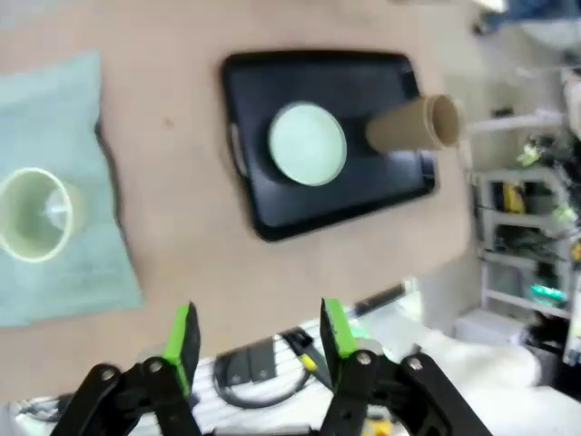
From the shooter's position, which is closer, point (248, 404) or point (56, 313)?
point (56, 313)

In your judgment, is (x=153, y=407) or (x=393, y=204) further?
(x=393, y=204)

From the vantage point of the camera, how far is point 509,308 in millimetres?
2358

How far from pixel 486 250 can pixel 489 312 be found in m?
0.464

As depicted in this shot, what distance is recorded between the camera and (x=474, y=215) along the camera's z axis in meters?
2.095

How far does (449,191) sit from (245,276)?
1.601ft

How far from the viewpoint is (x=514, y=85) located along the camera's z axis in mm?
2323

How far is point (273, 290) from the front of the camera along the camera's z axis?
1.717 ft

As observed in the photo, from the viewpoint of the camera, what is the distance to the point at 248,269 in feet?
1.656

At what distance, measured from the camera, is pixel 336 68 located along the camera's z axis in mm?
542

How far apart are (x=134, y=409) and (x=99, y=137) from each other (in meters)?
0.422

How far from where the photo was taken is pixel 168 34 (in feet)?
1.409

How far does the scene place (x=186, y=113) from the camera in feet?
1.487

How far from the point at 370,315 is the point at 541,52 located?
4141mm

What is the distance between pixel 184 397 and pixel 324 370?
2.199 ft

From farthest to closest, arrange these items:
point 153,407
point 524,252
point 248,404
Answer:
point 524,252, point 248,404, point 153,407

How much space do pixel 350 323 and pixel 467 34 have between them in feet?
8.375

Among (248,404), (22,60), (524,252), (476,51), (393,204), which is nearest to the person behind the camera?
(22,60)

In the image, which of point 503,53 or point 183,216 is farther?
point 503,53

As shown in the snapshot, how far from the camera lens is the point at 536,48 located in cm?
260.9

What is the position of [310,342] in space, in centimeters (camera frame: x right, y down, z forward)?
(5.8, 25.4, 67.9)

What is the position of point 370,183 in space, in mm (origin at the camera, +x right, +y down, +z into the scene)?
(159, -75, 580)

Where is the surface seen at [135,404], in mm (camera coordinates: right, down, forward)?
(-50, 60, 92)
